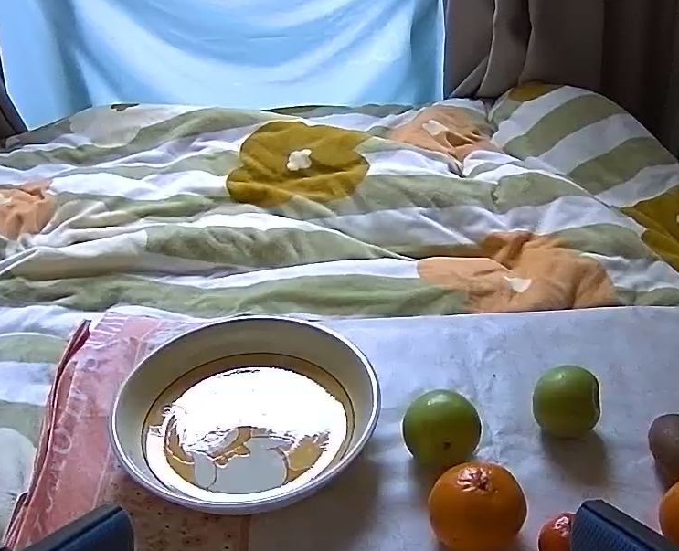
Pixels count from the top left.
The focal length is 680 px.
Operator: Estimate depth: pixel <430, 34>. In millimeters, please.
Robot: 1667mm
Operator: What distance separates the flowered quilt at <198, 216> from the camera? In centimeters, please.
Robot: 114cm
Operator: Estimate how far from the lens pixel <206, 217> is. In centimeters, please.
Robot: 112cm
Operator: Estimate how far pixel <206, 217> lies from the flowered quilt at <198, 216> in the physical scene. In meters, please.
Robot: 0.03m
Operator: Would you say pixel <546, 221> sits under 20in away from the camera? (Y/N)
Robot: N
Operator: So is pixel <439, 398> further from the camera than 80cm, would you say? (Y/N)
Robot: N
